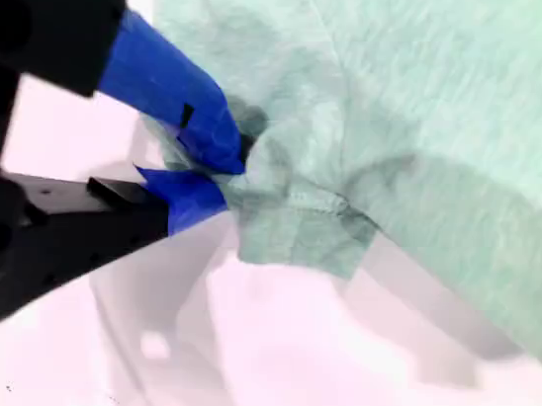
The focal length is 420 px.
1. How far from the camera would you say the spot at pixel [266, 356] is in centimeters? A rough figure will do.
11
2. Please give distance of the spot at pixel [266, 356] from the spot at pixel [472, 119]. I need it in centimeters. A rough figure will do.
8
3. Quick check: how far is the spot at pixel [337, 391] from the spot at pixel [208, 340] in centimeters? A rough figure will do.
4
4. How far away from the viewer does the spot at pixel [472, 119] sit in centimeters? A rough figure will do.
7
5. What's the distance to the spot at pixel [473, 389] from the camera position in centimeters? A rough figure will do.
8
